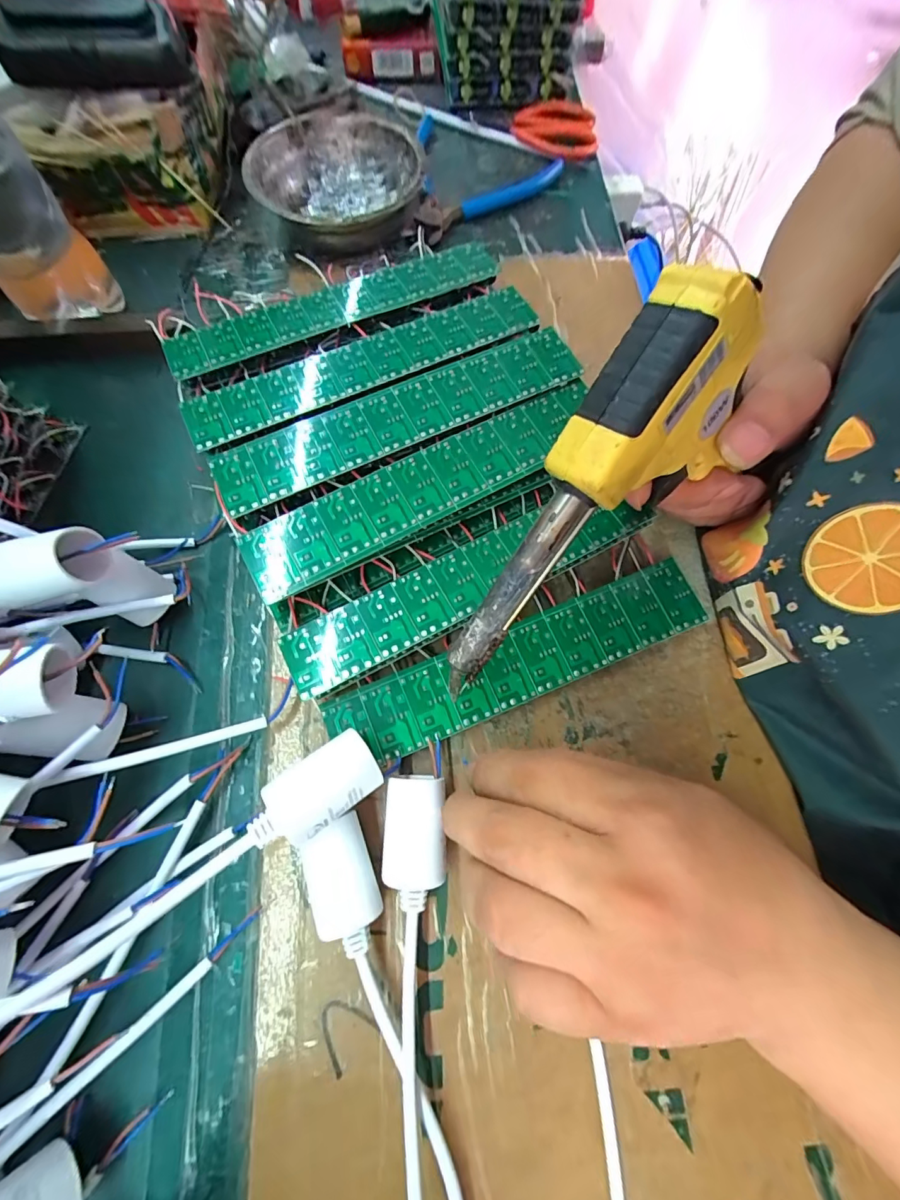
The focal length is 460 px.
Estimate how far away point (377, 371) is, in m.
0.25
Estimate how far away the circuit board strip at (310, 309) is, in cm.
27.3
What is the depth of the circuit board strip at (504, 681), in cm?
24.0
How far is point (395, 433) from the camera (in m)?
0.24
